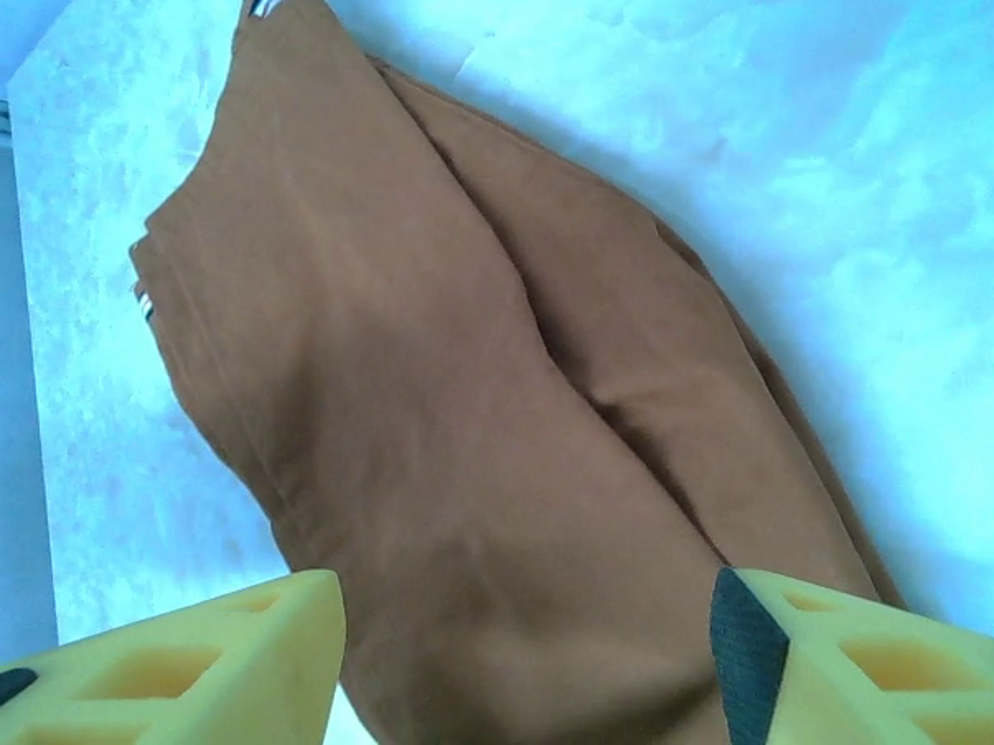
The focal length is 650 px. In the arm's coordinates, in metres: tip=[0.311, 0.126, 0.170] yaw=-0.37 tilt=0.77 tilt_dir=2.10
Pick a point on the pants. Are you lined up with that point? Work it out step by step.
Pants: pixel (445, 449)
Where the gripper would land if lowered straight down: (797, 464)
Offset right in the image ≈ -0.146 m
Offset up in the image ≈ -0.006 m (measured in the arm's xy plane; from this camera angle, the point appears above the landing spot)
Image right, in the arm's axes = (cos(yaw), sin(yaw)) = (cos(-0.37), sin(-0.37)) = (0.932, -0.362)
Image up, in the arm's axes = (-sin(yaw), cos(yaw)) = (0.362, 0.932)
Move = offset right * image right + offset up * image up = -0.146 * (0.932, -0.362) + (-0.006) * (0.362, 0.932) = (-0.138, 0.047) m
New position = tip + move = (0.311, 0.126) + (-0.138, 0.047) = (0.173, 0.173) m
Distance to move = sqrt((-0.138)^2 + 0.047^2) = 0.146 m
Lined up (within 0.02 m)? 0.146 >= 0.02, so no
